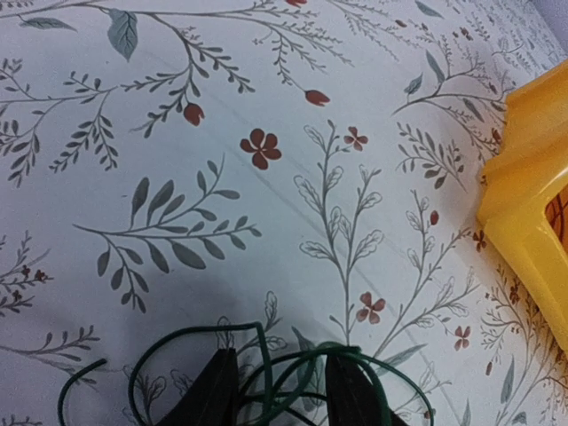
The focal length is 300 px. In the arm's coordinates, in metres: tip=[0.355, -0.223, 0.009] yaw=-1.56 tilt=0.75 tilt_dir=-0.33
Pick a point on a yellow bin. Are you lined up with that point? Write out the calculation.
Yellow bin: pixel (524, 210)
Spot straight below the gripper: (275, 356)
Offset right in the image ≈ 0.100 m
Offset up in the image ≈ 0.051 m
Image right, in the arm's axes = (cos(yaw), sin(yaw)) = (cos(-1.56), sin(-1.56)) = (0.011, -1.000)
Image up, in the arm's axes = (-sin(yaw), cos(yaw)) = (1.000, 0.011)
Move = offset right × image right + offset up × image up = 0.100 × (0.011, -1.000) + 0.051 × (1.000, 0.011) = (0.052, -0.099) m
New position = tip + move = (0.355, -0.223) + (0.052, -0.099) = (0.407, -0.322) m
Length of the move = √(0.052² + (-0.099)²) = 0.112 m
Lined up (within 0.02 m)? 0.112 ≥ 0.02, so no
